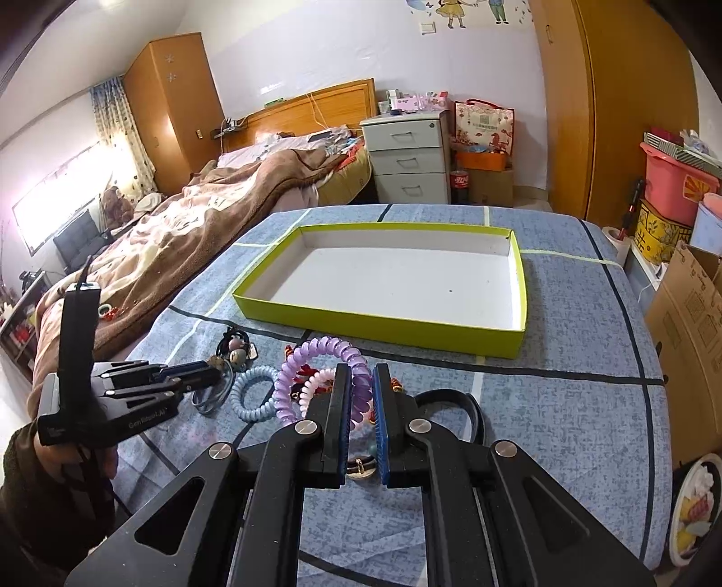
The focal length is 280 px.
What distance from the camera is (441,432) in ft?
0.226

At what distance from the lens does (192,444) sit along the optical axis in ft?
0.596

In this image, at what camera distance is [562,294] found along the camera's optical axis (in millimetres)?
220

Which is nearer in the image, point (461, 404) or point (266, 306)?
point (461, 404)

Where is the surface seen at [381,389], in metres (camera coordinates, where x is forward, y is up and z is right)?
(0.094, -0.030, 0.008)

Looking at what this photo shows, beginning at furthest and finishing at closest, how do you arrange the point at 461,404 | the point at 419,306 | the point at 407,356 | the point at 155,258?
1. the point at 155,258
2. the point at 419,306
3. the point at 407,356
4. the point at 461,404

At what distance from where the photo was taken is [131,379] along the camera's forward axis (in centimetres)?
18.0

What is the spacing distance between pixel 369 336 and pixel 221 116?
2673 millimetres

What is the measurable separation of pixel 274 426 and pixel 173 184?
2692mm

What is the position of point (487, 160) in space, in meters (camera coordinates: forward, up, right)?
(1.268, 0.789, 0.708)

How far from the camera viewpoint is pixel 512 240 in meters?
0.255

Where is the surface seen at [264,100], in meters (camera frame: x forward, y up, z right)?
(1.683, 1.619, -0.754)

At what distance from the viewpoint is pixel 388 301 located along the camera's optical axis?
26.6 centimetres

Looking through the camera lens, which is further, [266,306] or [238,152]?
[238,152]

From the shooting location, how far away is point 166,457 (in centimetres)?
17.1

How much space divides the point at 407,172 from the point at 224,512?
1.454 metres

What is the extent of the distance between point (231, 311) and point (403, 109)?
1513 millimetres

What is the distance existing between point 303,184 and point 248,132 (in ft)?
4.888

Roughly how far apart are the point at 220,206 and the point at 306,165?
1.534 ft

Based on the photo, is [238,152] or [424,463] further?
[238,152]

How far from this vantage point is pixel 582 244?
0.872 ft

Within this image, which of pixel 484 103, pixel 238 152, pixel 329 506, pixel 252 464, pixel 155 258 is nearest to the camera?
pixel 252 464

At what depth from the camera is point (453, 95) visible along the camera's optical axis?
1.247 metres
